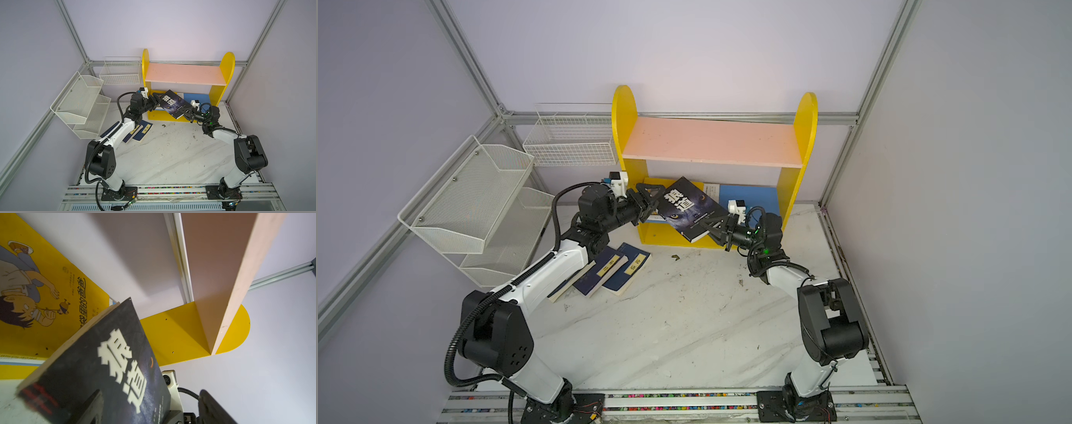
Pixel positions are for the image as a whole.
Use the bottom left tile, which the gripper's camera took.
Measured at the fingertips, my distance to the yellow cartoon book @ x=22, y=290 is 17.7 cm.
